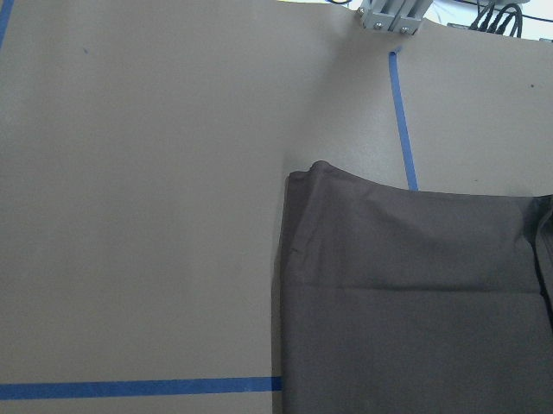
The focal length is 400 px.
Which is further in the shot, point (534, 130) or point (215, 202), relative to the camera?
point (534, 130)

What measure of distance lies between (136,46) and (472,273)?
0.39 meters

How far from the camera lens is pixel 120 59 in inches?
15.26

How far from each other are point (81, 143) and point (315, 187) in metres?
0.21

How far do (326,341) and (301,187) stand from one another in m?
0.14

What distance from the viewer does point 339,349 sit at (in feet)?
1.06

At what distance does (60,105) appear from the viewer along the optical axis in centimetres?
35.7

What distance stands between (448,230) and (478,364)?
0.12 metres

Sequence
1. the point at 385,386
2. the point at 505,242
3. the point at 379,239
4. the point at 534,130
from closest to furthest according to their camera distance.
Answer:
the point at 385,386 → the point at 379,239 → the point at 505,242 → the point at 534,130

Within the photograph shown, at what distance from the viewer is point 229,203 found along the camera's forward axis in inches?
13.89

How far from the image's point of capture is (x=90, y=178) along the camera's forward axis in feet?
1.10

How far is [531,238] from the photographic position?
0.40m

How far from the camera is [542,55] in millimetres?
513

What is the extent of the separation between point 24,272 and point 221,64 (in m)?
0.26

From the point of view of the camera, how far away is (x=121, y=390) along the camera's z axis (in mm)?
282

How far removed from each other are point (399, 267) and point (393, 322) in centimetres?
4.9

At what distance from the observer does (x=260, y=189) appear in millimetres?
364

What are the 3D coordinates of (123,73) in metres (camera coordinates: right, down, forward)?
(-0.145, -0.129, 0.382)

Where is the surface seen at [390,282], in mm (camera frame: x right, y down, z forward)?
(100, 64, 353)

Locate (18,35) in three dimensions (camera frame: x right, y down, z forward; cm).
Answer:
(-24.3, -16.4, 37.5)

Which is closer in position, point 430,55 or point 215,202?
point 215,202

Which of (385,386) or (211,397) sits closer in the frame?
(211,397)

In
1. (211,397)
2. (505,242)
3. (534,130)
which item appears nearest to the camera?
(211,397)
